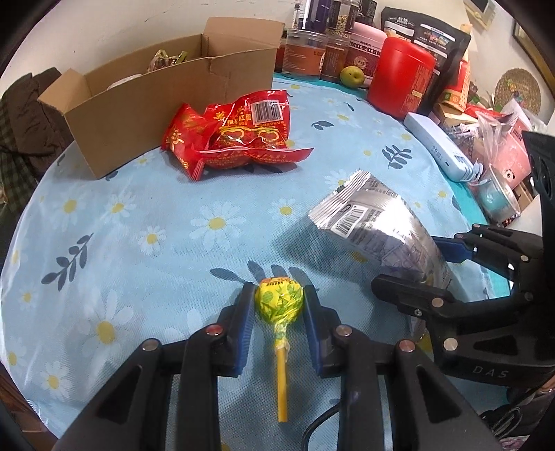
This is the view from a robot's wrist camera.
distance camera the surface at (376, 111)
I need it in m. The surface at (376, 111) sits about 0.299 metres away.
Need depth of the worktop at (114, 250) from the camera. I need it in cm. About 12.5 centimetres.
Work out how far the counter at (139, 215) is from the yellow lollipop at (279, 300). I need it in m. Roughly 0.126 metres.
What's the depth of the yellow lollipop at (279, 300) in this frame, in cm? Depth: 10.7 centimetres.
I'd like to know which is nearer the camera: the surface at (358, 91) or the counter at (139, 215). The counter at (139, 215) is closer.
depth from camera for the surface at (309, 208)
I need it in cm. About 16.3 centimetres.
